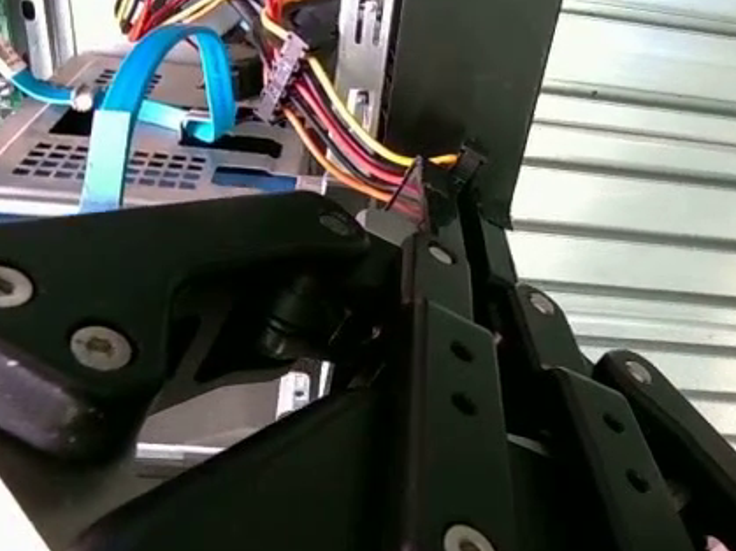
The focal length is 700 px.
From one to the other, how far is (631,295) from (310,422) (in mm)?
382

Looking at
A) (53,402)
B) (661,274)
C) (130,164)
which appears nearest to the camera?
(53,402)

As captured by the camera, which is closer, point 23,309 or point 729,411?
point 23,309

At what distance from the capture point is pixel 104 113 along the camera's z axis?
0.153 metres

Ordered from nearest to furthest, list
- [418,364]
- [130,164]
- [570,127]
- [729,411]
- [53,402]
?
[53,402] → [418,364] → [130,164] → [570,127] → [729,411]

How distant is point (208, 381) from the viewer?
4.11 inches

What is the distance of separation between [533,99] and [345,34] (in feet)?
0.157

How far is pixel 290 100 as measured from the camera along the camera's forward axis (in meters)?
0.168

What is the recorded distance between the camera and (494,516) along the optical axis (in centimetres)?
6.9

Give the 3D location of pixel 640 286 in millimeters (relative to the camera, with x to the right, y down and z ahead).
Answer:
(167, 7, 419)

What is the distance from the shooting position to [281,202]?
0.112 m

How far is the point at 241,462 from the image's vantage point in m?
0.071

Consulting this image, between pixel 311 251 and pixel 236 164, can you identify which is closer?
pixel 311 251

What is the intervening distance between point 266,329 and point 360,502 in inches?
1.66

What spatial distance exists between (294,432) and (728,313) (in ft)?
1.396

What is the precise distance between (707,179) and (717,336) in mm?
120

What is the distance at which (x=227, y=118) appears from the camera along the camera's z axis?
238 millimetres

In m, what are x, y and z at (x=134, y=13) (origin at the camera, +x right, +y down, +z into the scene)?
(-0.085, -0.096, 0.255)

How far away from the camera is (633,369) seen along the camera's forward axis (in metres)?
0.119

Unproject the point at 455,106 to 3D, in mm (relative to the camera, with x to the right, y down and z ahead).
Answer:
(22, -41, 169)

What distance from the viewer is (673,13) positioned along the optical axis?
0.326 meters

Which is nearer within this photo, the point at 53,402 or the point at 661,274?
the point at 53,402
